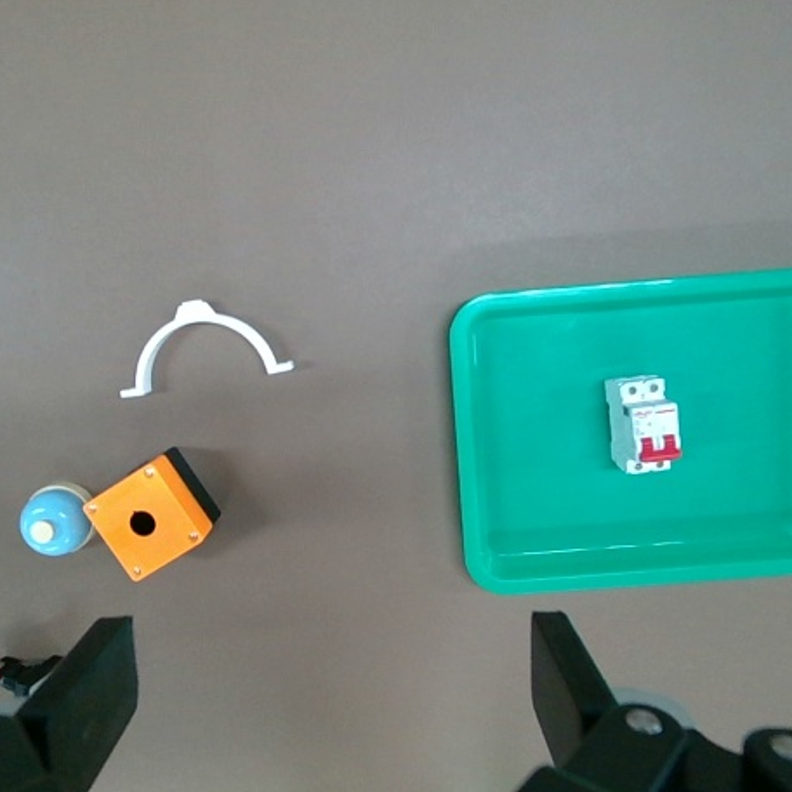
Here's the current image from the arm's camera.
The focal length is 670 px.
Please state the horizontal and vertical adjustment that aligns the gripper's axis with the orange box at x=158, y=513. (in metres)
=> It's 0.164m to the left and 0.092m down.
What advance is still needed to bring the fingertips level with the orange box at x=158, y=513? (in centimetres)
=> 37.7cm ahead.
